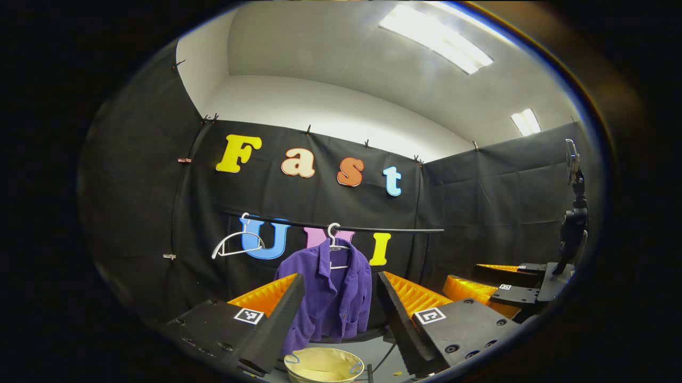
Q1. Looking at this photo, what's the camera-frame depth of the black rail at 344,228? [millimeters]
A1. Depth: 599 mm.

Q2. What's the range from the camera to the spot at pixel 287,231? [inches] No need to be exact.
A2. Looks like 40 in.

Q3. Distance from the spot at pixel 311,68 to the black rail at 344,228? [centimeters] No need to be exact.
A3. Estimated: 234 cm.

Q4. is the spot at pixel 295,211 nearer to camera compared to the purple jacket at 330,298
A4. No.

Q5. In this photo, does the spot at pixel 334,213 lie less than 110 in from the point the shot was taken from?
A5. Yes.

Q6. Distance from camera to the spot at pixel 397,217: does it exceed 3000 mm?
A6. No.

